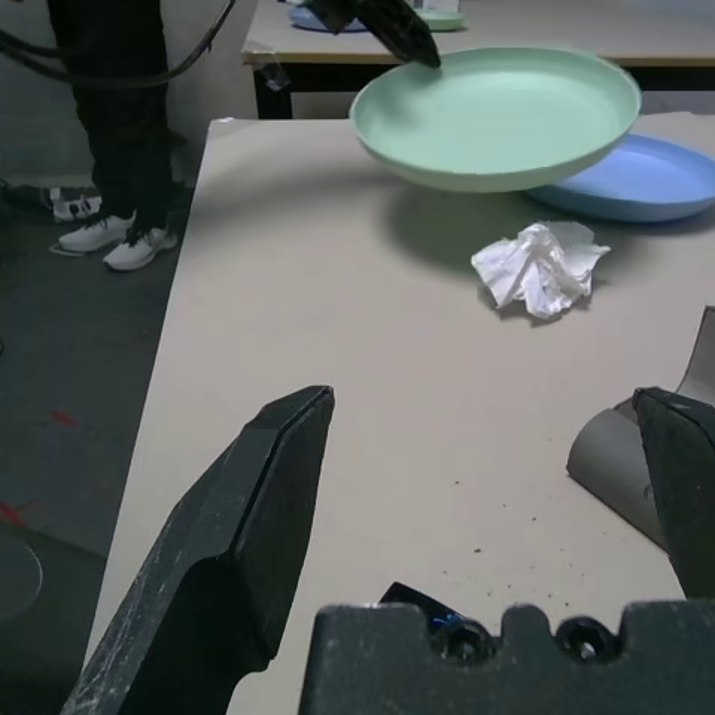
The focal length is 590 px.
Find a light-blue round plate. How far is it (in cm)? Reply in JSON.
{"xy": [653, 179], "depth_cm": 52.0}
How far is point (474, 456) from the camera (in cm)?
23.9
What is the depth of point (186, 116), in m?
2.01
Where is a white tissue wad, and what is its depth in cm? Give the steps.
Pixel: (542, 268)
Opposite edges: (526, 230), (568, 307)
Size in the image = sqrt((568 - 526)**2 + (307 - 230)**2) = 88 px
Actual size ~ 5.1 cm
Distance from the camera = focal length * actual size / size in the image = 590 * 5.1 / 88 = 34.2 cm
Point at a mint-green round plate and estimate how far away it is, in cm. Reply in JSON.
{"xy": [504, 119], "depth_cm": 41.1}
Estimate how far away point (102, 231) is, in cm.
176.9
